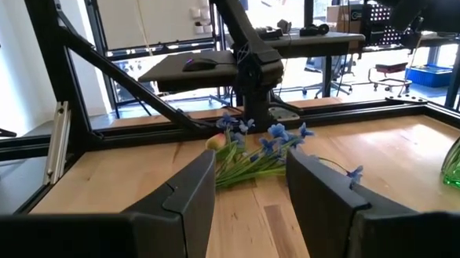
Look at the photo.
Input: Determine the left-right offset of the green vase from the fingertips.
[a] 28.5 cm to the right
[b] 28.5 cm to the left
Output: [a]
Input: Does the hand have to go higher or lower in its camera image to point at the green vase?
[a] up
[b] down
Output: [b]
Input: What is the distance that the fingertips are from the pink flower?
[a] 15.7 cm
[b] 33.4 cm
Output: [b]
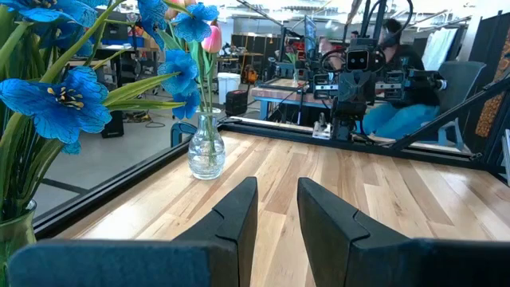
Input: Determine the left-right offset of the stem at (14, 38) from the fingertips.
[a] 14.0 cm to the left
[b] 14.0 cm to the right
Output: [a]
Input: Does the hand have to go higher or lower in its camera image to point at the stem at (14, 38)?
[a] down
[b] up
Output: [b]
Input: What is the distance that the fingertips are from the green vase?
[a] 18.2 cm
[b] 12.0 cm
[c] 27.7 cm
[d] 7.9 cm
Output: [a]
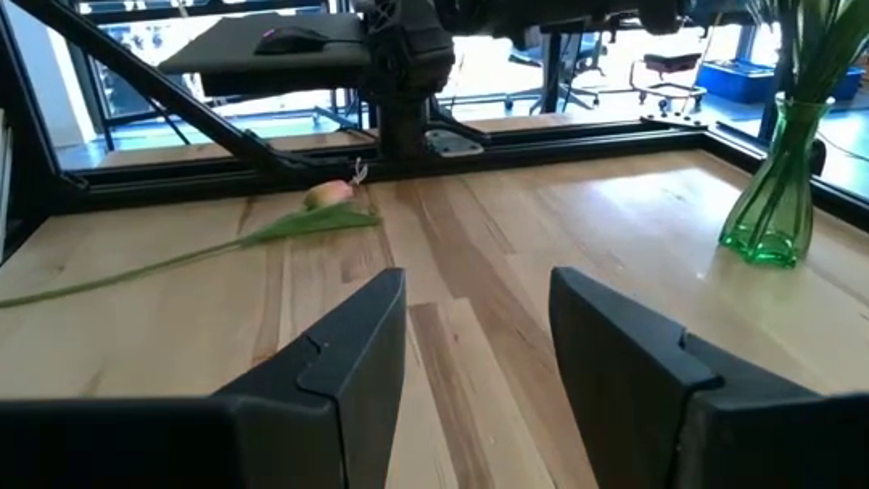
Input: Determine the left-right offset of the green vase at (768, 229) from the fingertips.
[a] 24.4 cm to the right
[b] 24.4 cm to the left
Output: [a]
Input: What is the distance that the fingertips are from the pink bud?
[a] 38.0 cm
[b] 21.2 cm
Output: [a]
